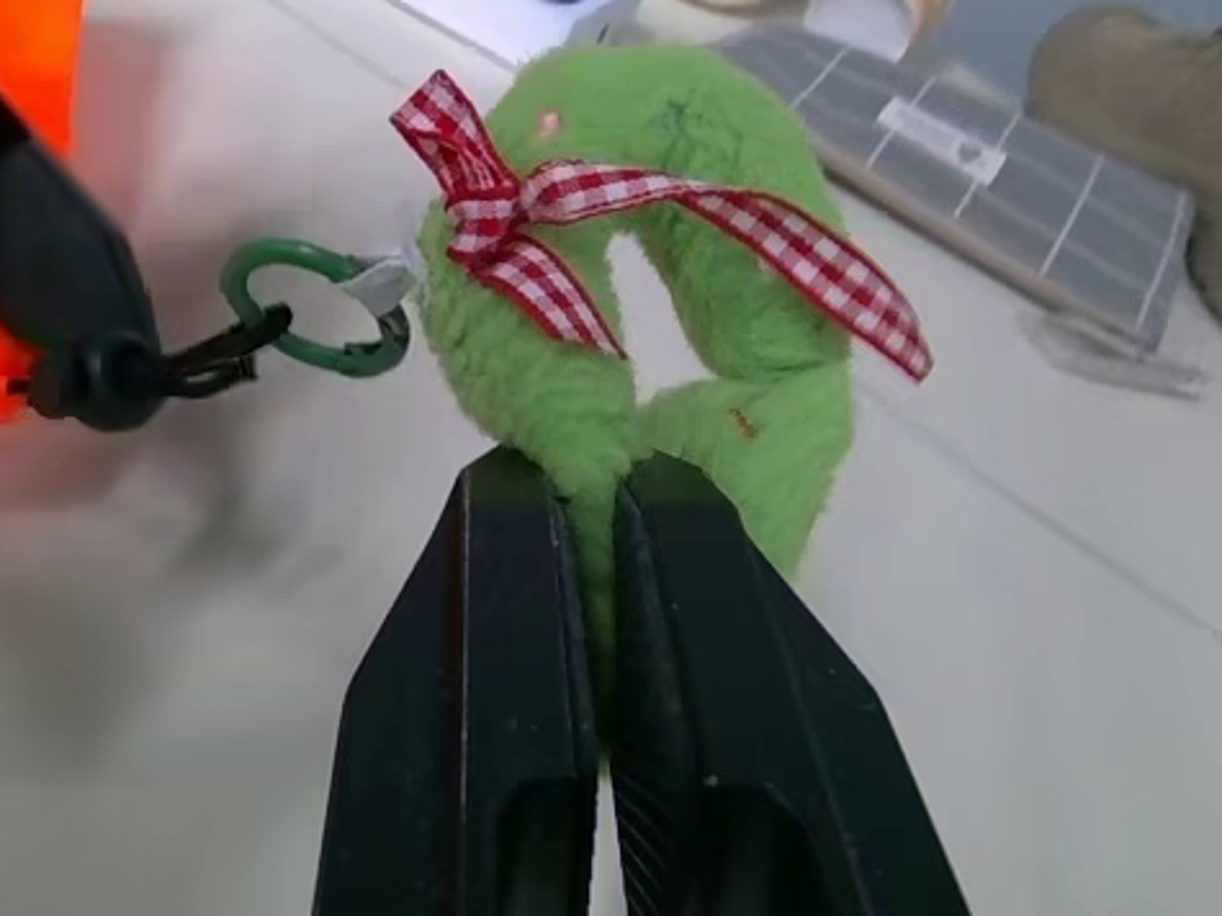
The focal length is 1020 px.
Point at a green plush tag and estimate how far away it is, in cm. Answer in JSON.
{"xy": [683, 289], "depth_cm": 10.8}
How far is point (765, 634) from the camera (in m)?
0.069
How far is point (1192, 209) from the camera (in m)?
0.443
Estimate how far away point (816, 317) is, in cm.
10.3
